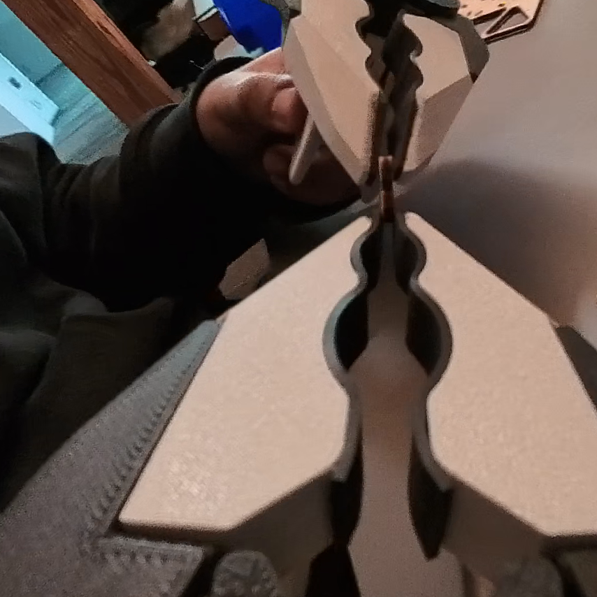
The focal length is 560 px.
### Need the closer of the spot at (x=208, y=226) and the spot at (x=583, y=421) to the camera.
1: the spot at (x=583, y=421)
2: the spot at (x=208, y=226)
1: the spot at (x=583, y=421)

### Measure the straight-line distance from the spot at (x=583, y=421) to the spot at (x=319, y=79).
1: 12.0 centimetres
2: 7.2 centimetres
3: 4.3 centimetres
1: 12.0 centimetres

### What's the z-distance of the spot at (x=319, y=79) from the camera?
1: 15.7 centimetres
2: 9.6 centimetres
1: 15.7 centimetres

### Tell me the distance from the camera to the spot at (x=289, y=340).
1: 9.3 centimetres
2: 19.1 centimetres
1: 9.3 centimetres

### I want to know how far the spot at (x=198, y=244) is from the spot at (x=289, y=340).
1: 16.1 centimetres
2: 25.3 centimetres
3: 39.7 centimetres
2: 25.3 centimetres

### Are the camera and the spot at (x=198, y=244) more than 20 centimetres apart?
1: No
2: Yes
2: Yes

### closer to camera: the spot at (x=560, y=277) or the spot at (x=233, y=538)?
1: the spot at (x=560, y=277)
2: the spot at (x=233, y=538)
2: the spot at (x=233, y=538)

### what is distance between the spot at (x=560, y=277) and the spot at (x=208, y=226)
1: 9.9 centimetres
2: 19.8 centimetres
2: 19.8 centimetres

